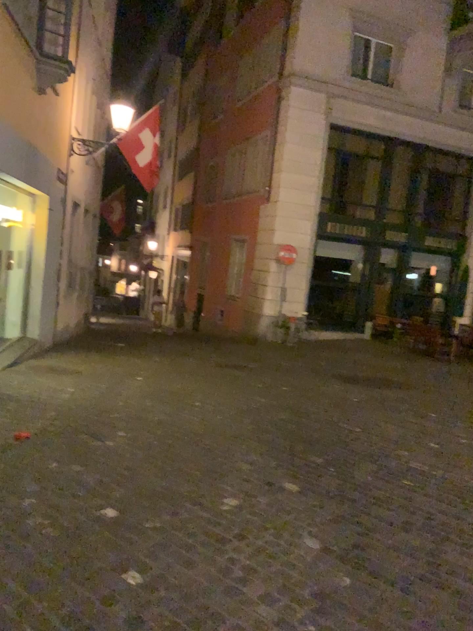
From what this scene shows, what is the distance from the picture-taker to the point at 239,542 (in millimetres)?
2939

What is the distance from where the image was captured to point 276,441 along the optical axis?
4852 millimetres

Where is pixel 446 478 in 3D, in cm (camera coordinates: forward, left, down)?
(425, -170, 137)

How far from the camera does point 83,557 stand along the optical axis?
8.66 feet

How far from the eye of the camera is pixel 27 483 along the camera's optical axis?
343 cm

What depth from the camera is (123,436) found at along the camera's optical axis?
178 inches

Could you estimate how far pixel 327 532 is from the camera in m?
3.16

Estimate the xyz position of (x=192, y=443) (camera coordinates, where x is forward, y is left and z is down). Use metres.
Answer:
(4.55, 0.38, 1.17)

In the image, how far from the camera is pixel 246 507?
3.40 m

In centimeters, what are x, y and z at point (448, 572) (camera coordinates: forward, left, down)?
(287, -116, 144)

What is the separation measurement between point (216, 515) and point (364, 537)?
897 mm

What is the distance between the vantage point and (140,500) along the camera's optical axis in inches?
131

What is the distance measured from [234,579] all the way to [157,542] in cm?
50

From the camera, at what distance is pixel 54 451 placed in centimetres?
402
